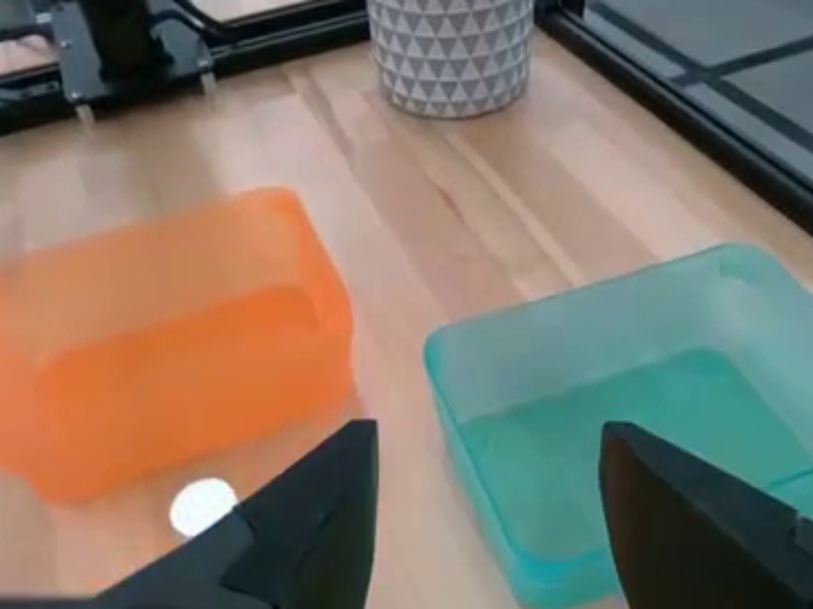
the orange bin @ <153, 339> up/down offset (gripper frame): 95 millimetres down
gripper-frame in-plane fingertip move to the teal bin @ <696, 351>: 146 millimetres right / 92 millimetres down
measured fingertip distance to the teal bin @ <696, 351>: 334 millimetres
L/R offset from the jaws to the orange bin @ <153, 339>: 173 millimetres left
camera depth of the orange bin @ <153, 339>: 435 millimetres
